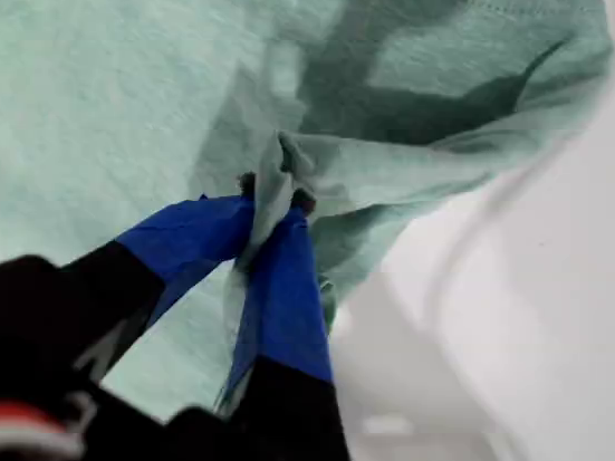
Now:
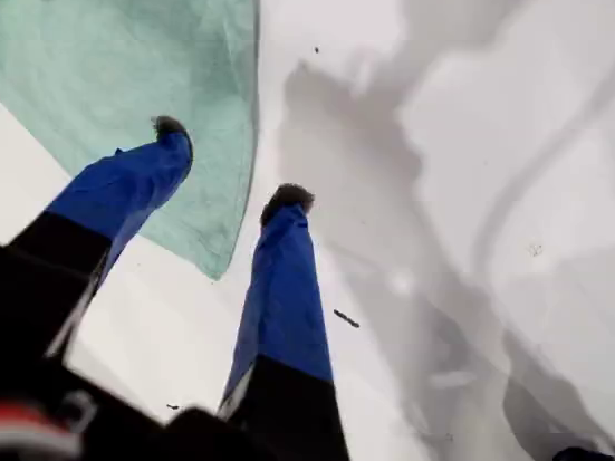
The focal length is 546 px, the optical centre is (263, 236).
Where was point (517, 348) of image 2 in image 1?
out of view
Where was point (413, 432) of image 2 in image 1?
out of view
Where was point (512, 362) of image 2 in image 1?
out of view
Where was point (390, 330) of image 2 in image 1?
out of view
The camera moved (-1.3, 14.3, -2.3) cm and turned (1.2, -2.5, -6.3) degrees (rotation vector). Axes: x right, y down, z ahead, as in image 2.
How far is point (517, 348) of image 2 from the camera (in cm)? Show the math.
Match in image 1: out of view, so can't triangulate
Depth by eye ≈ 24.9 cm
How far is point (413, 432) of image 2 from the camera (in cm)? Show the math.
Match in image 1: out of view, so can't triangulate
Depth by eye ≈ 28.4 cm
